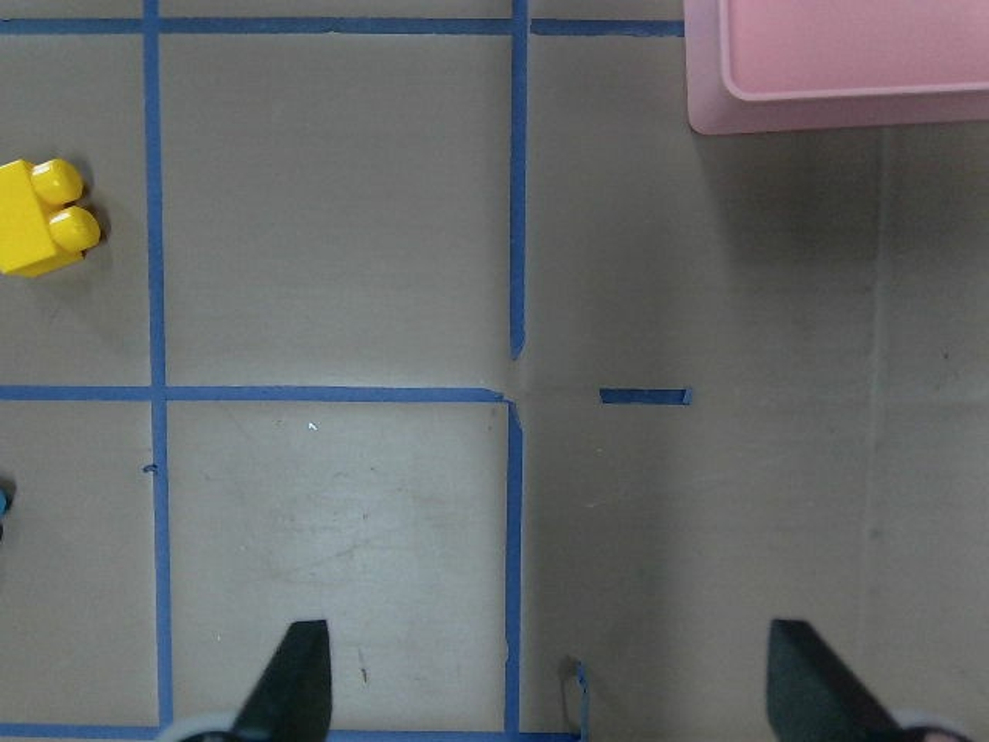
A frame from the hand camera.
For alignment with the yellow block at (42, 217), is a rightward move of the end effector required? no
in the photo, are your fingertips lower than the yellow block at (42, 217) yes
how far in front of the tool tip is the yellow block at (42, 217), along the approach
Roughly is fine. 30 centimetres
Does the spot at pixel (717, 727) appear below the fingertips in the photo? yes
